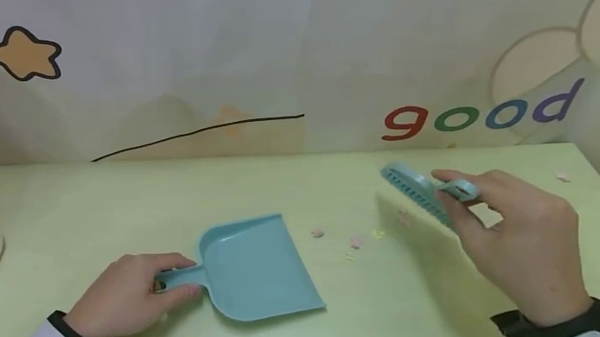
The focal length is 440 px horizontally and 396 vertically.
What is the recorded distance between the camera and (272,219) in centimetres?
60.6

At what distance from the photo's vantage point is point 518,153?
710mm

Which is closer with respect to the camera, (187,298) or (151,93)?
(187,298)

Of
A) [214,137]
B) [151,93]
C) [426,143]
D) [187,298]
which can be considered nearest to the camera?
[187,298]

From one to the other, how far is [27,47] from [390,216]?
0.510 m

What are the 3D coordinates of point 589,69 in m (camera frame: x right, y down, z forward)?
(0.364, -0.144, 0.636)

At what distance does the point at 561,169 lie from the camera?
69.3cm

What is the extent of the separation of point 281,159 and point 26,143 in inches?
15.31

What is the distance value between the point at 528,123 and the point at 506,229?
1.161 feet

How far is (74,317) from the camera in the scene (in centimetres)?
41.3

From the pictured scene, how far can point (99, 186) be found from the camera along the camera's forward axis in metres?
0.633

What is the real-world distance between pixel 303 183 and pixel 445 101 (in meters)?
0.225

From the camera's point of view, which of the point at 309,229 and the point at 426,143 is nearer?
the point at 309,229

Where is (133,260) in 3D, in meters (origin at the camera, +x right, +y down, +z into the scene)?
(-0.181, 0.112, 0.469)

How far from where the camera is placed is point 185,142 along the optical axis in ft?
2.119

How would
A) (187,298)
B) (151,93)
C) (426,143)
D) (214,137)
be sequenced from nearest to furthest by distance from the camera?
(187,298) → (151,93) → (214,137) → (426,143)

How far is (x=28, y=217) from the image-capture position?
0.591 metres

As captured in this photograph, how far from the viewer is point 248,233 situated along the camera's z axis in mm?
570

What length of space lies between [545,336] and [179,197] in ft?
1.442

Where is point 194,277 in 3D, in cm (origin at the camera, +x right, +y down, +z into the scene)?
(-12.4, 14.3, 51.8)

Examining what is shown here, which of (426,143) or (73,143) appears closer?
(73,143)

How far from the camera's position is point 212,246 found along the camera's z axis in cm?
54.8

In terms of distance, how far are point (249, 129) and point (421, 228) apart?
268 mm
